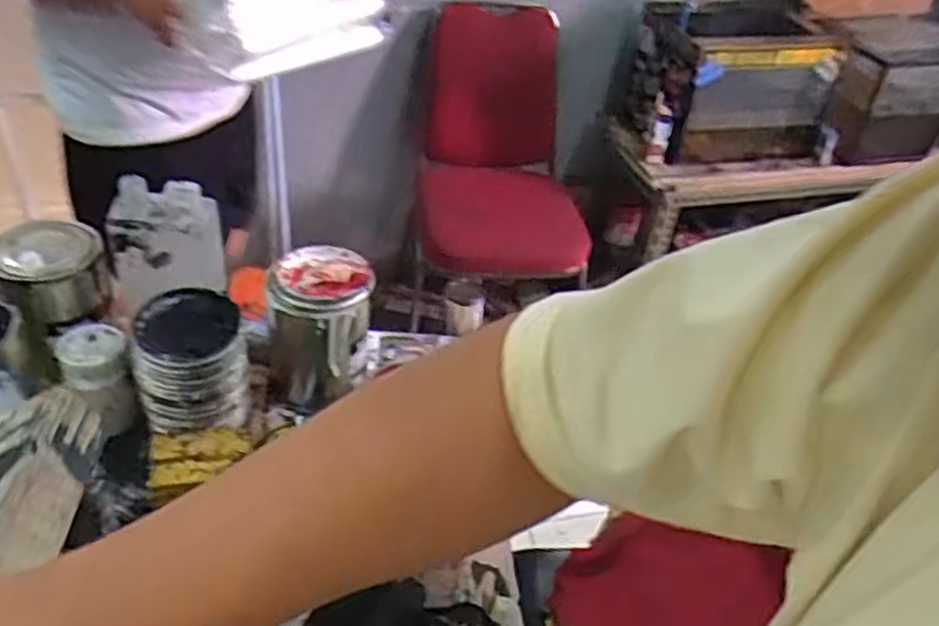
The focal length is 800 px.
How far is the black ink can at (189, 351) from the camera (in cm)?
79.6
